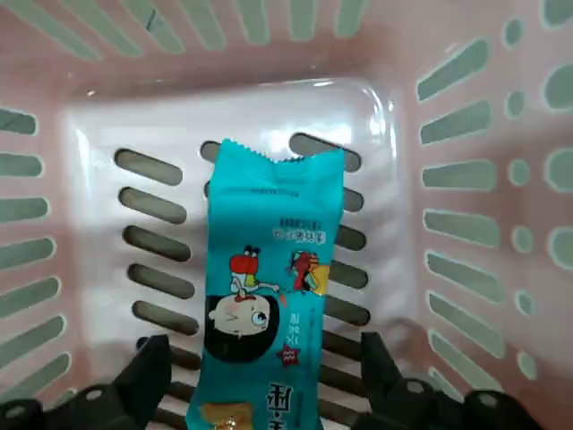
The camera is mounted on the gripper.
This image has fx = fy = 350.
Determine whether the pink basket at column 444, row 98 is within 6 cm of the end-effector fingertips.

No

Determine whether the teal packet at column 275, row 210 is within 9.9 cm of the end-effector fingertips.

Yes

